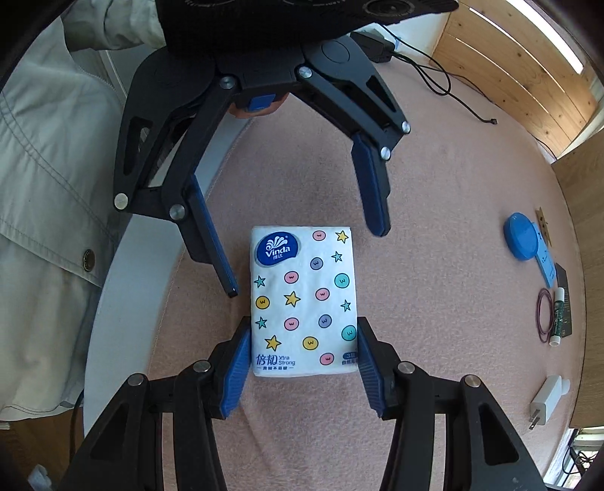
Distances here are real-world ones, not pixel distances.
Point (x=286, y=113) and point (x=436, y=161) sit about 17.5 cm from each other.
Point (x=267, y=295) and point (x=332, y=312) sit about 3.4 cm from each other.
Point (x=365, y=227) and point (x=483, y=214) sit about 15.4 cm from each other.
Comparing point (x=436, y=161) and point (x=185, y=321), the smaller distance from the camera belongs to point (x=185, y=321).
